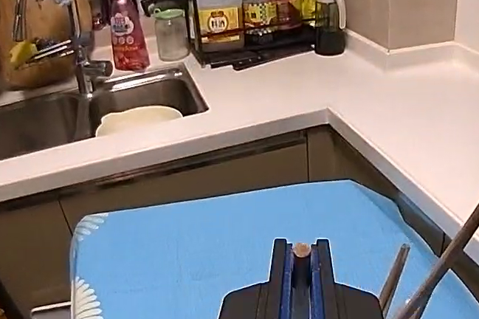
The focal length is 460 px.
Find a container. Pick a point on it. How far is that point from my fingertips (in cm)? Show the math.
Where the fingertips would meet: at (302, 256), depth ~ 13.1 cm
Container: at (173, 19), depth ~ 125.9 cm
Forward = object depth - fingertip depth = 125.9 - 13.1 = 112.8 cm
Right of the fingertips ~ -37.9 cm
Down from the fingertips ~ -38.2 cm
Straight-line distance = sqrt(forward**2 + right**2 + down**2) = sqrt(112.8**2 + (-37.9)**2 + (-38.2)**2) = 125.0 cm
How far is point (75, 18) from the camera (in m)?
1.05
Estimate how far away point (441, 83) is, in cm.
105.6
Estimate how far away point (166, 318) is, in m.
0.55
